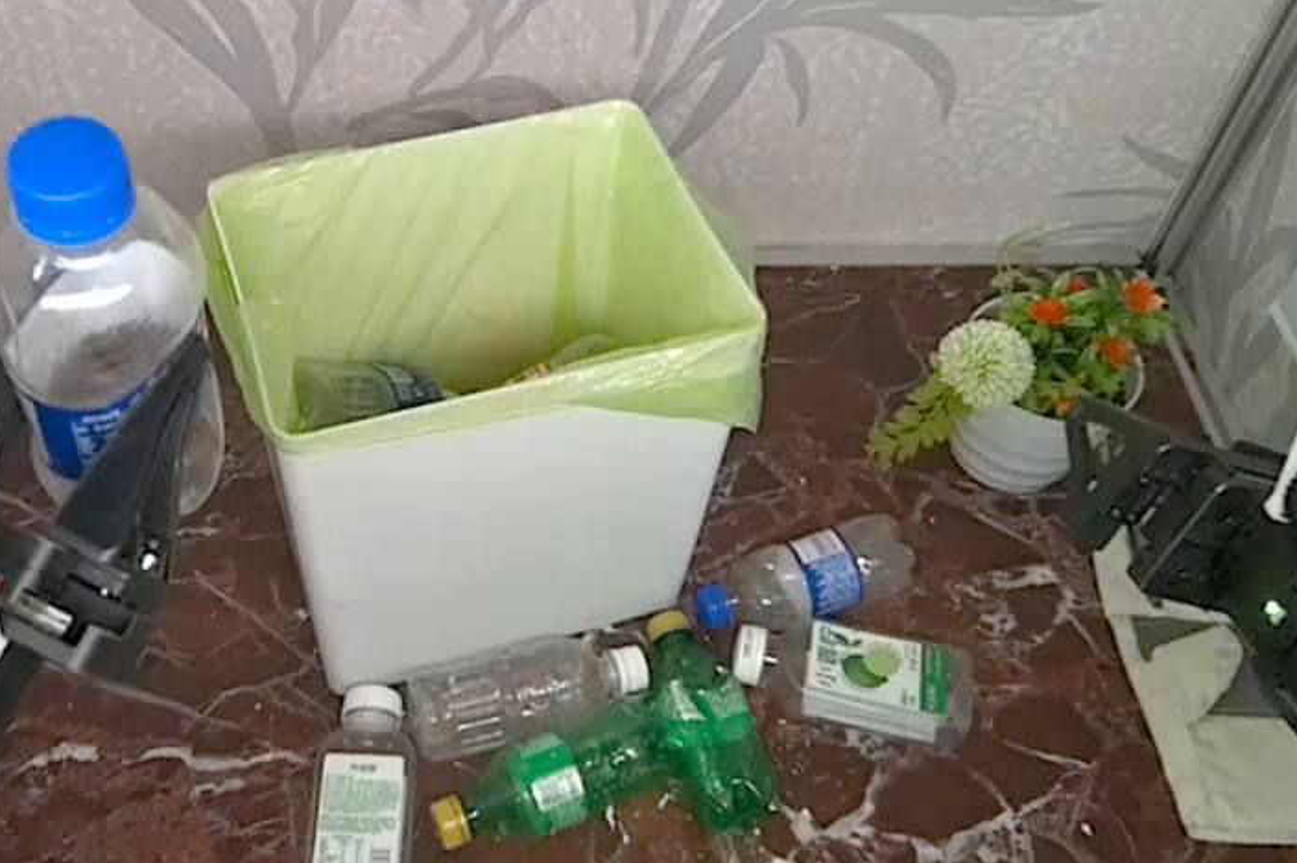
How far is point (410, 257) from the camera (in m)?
0.94
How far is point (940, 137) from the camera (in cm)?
119.9
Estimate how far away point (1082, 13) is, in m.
1.10
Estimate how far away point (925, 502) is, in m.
1.07
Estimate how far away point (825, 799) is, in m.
0.92
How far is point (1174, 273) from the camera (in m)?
1.27
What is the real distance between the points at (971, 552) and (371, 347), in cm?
48.7
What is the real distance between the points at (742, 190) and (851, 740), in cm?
51.3
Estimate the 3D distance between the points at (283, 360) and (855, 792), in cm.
49.8
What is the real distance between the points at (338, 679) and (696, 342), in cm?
36.7
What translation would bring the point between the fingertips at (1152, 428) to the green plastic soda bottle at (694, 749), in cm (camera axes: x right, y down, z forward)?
-19.3, 21.8, 21.3
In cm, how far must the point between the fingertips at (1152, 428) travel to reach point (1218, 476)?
10.9
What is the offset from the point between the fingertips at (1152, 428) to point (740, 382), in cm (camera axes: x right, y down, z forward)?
-18.5, -2.3, 10.2
